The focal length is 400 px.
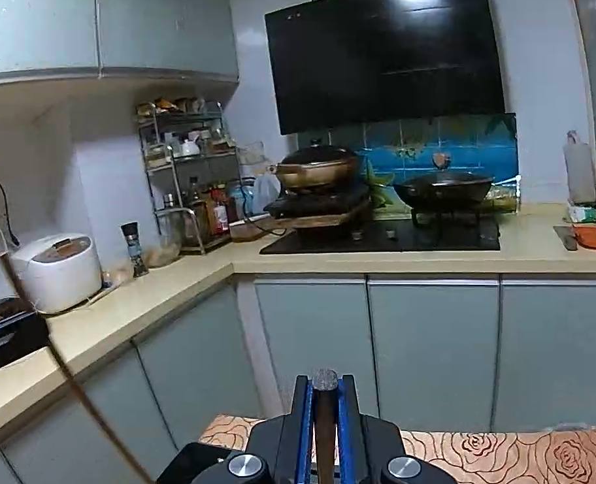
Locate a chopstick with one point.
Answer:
(325, 451)

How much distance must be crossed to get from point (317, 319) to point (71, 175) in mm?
946

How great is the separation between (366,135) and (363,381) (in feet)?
3.018

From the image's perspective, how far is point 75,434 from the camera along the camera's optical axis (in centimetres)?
70.2

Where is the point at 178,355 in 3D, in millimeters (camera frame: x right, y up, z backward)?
(-329, -302, -1035)

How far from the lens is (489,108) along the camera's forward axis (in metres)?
1.202

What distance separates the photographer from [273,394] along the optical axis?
136.1 cm

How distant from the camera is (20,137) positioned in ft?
3.907

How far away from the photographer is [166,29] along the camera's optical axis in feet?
4.203

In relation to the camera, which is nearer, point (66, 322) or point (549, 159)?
point (66, 322)

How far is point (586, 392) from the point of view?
86.7cm

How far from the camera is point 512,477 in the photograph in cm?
39.1

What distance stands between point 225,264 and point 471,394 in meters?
0.846

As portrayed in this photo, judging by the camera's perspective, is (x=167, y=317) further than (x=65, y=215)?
No

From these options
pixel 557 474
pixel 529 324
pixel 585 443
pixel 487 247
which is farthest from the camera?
pixel 487 247

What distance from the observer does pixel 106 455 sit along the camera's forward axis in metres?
0.762

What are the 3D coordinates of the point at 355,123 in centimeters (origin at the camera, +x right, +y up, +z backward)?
(20.5, 43.6, -142.3)

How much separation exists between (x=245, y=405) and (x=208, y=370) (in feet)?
0.832
